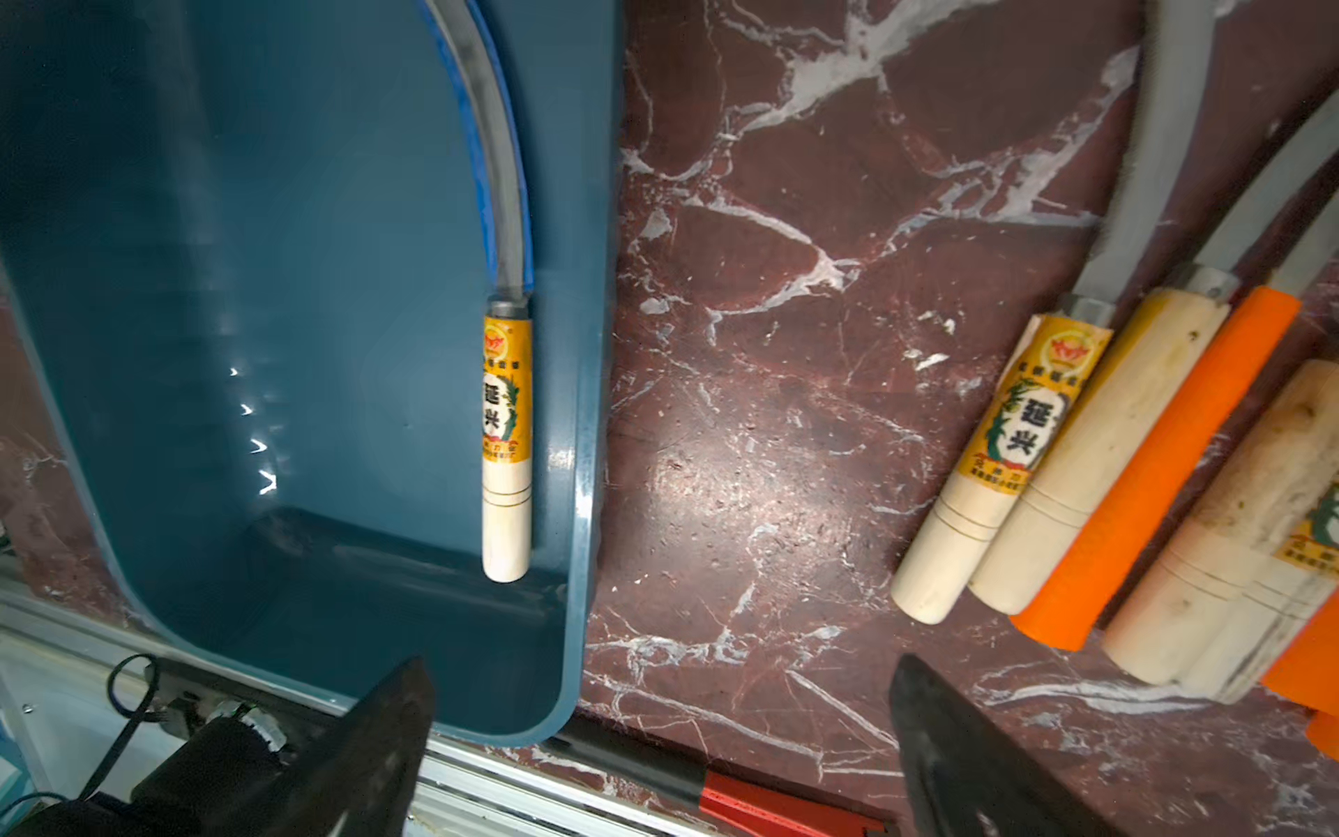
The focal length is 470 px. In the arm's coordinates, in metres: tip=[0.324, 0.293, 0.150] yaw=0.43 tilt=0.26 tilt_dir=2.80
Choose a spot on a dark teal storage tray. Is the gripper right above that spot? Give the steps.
Dark teal storage tray: at (244, 242)
Spot straight below the gripper: (717, 442)
Gap right in the picture ≈ -0.242 m
Gap up in the picture ≈ 0.086 m
Picture right, in the arm's axes = (cos(yaw), sin(yaw)) = (cos(0.43), sin(0.43)) = (0.909, 0.417)
Picture up, in the arm's axes = (-sin(yaw), cos(yaw)) = (-0.417, 0.909)
Move = gap right × picture right + gap up × picture up = -0.242 × (0.909, 0.417) + 0.086 × (-0.417, 0.909) = (-0.256, -0.023) m
New position = tip + move = (0.324, 0.293) + (-0.256, -0.023) = (0.068, 0.270) m
Length of the move = √((-0.256)² + (-0.023)²) = 0.257 m
Lined up (within 0.02 m)? 0.257 ≥ 0.02, so no
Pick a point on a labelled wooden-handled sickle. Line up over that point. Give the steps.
Labelled wooden-handled sickle: at (1169, 612)
Spot straight below the gripper: (717, 442)
Gap right in the picture ≈ 0.182 m
Gap up in the picture ≈ -0.047 m
Picture right, in the arm's axes = (cos(yaw), sin(yaw)) = (cos(0.43), sin(0.43)) = (0.909, 0.417)
Picture up, in the arm's axes = (-sin(yaw), cos(yaw)) = (-0.417, 0.909)
Move = gap right × picture right + gap up × picture up = 0.182 × (0.909, 0.417) + (-0.047) × (-0.417, 0.909) = (0.185, 0.033) m
New position = tip + move = (0.324, 0.293) + (0.185, 0.033) = (0.509, 0.326) m
Length of the move = √(0.185² + 0.033²) = 0.188 m
Lined up to begin with (within 0.02 m)? 0.188 ≥ 0.02, so no
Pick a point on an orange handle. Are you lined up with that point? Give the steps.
Orange handle: at (1057, 620)
Spot straight below the gripper: (717, 442)
Gap right in the picture ≈ 0.146 m
Gap up in the picture ≈ -0.057 m
Picture right, in the arm's axes = (cos(yaw), sin(yaw)) = (cos(0.43), sin(0.43)) = (0.909, 0.417)
Picture up, in the arm's axes = (-sin(yaw), cos(yaw)) = (-0.417, 0.909)
Move = gap right × picture right + gap up × picture up = 0.146 × (0.909, 0.417) + (-0.057) × (-0.417, 0.909) = (0.156, 0.009) m
New position = tip + move = (0.324, 0.293) + (0.156, 0.009) = (0.480, 0.302) m
Length of the move = √(0.156² + 0.009²) = 0.156 m
Lined up (within 0.02 m)? 0.156 ≥ 0.02, so no
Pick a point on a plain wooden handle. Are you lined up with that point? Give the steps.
Plain wooden handle: at (1155, 353)
Spot straight below the gripper: (717, 442)
Gap right in the picture ≈ 0.150 m
Gap up in the picture ≈ 0.049 m
Picture right, in the arm's axes = (cos(yaw), sin(yaw)) = (cos(0.43), sin(0.43)) = (0.909, 0.417)
Picture up, in the arm's axes = (-sin(yaw), cos(yaw)) = (-0.417, 0.909)
Move = gap right × picture right + gap up × picture up = 0.150 × (0.909, 0.417) + 0.049 × (-0.417, 0.909) = (0.116, 0.107) m
New position = tip + move = (0.324, 0.293) + (0.116, 0.107) = (0.440, 0.400) m
Length of the move = √(0.116² + 0.107²) = 0.158 m
Lined up (within 0.02 m)? 0.158 ≥ 0.02, so no
